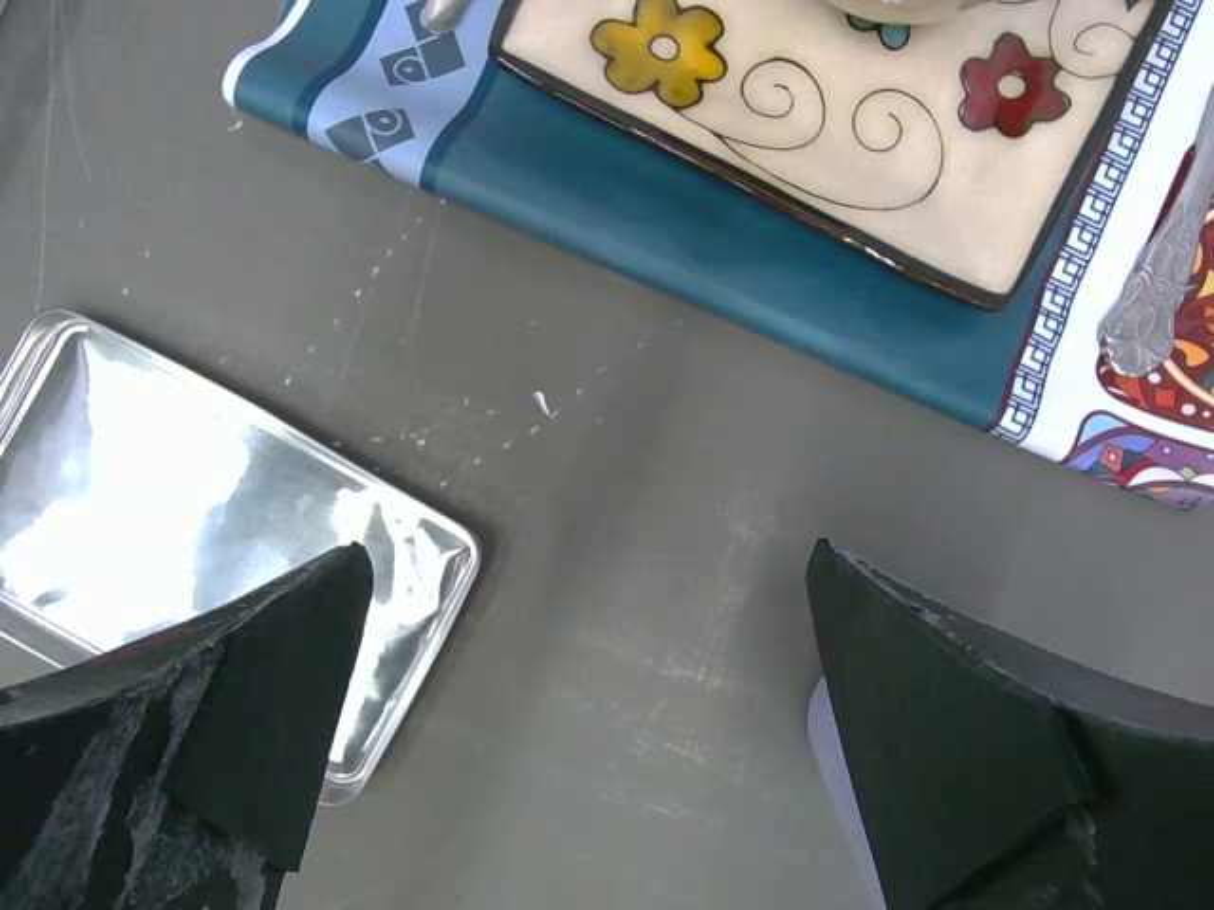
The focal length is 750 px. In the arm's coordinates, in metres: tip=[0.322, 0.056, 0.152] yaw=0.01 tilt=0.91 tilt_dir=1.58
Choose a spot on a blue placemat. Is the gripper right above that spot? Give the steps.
Blue placemat: at (410, 103)
Going straight down, the gripper lands at: (592, 527)
Offset right in the image: about -0.069 m
Offset up in the image: about 0.157 m
Image right, in the arm's axes = (cos(yaw), sin(yaw)) = (cos(0.01), sin(0.01)) = (1.000, 0.010)
Image up, in the arm's axes = (-sin(yaw), cos(yaw)) = (-0.010, 1.000)
Move = offset right * image right + offset up * image up = -0.069 * (1.000, 0.010) + 0.157 * (-0.010, 1.000) = (-0.071, 0.156) m
Goal = tip + move = (0.322, 0.056) + (-0.071, 0.156) = (0.251, 0.212) m
Length of the move = sqrt((-0.071)^2 + 0.156^2) = 0.171 m
Lined up (within 0.02 m)? 0.171 >= 0.02, so no
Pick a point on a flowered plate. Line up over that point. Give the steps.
Flowered plate: at (934, 143)
Going straight down, the gripper lands at: (592, 527)
Offset right in the image: about 0.123 m
Offset up in the image: about 0.143 m
Image right, in the arm's axes = (cos(yaw), sin(yaw)) = (cos(0.01), sin(0.01)) = (1.000, 0.010)
Image up, in the arm's axes = (-sin(yaw), cos(yaw)) = (-0.010, 1.000)
Move = offset right * image right + offset up * image up = 0.123 * (1.000, 0.010) + 0.143 * (-0.010, 1.000) = (0.122, 0.144) m
Goal = tip + move = (0.322, 0.056) + (0.122, 0.144) = (0.444, 0.200) m
Length of the move = sqrt(0.122^2 + 0.144^2) = 0.189 m
Lined up to begin with (within 0.02 m)? 0.189 >= 0.02, so no
